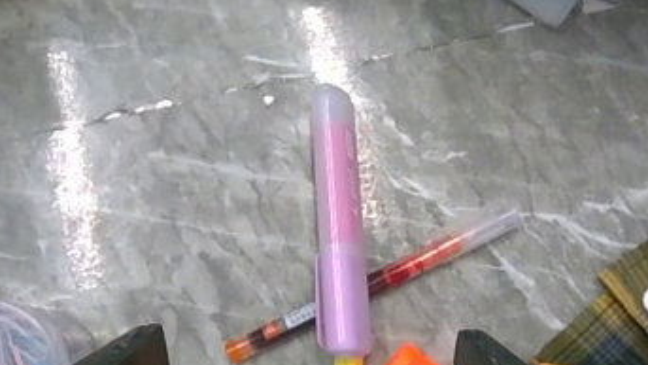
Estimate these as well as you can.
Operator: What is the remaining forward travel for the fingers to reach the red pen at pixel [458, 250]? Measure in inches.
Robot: 5.2 inches
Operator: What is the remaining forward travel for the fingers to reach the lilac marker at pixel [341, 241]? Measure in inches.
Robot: 4.8 inches
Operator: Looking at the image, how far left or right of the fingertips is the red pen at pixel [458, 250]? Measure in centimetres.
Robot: Right: 6.0 centimetres
